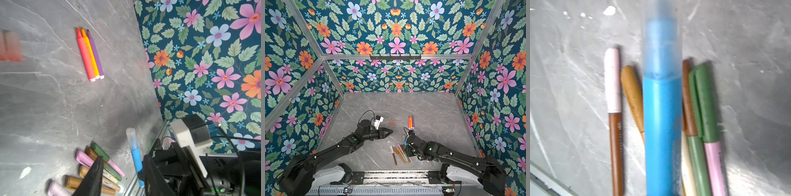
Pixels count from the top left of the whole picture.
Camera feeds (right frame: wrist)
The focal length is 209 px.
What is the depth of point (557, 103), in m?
0.246
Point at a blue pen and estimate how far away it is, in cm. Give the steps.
Location: (661, 120)
Opposite edges: (644, 121), (681, 121)
Size in the image = 681 - 644 = 37 px
Real size: about 1.4 cm
Depth = focal length * real size / size in the image = 209 * 1.4 / 37 = 7.9 cm
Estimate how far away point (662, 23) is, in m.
0.071
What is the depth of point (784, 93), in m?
0.152
